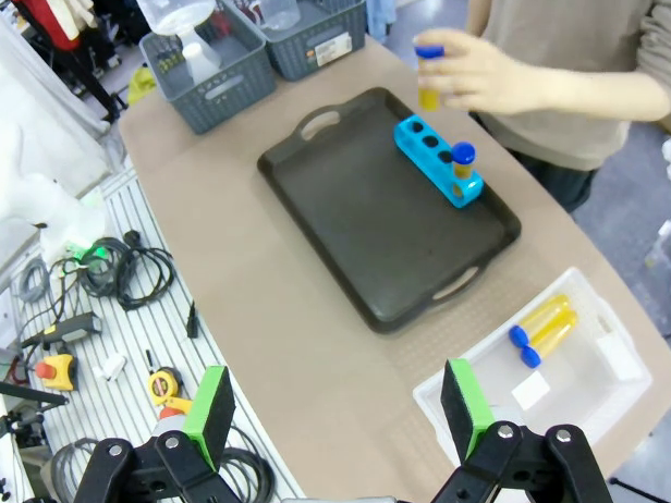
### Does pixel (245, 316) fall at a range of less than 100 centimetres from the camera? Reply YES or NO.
YES

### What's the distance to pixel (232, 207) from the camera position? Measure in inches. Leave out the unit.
27.3

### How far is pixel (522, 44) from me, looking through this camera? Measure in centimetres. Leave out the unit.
55.9

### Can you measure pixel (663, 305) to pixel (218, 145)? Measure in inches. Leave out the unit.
70.3

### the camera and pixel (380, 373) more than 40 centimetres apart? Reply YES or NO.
YES

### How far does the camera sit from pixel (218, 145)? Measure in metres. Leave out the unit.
0.758

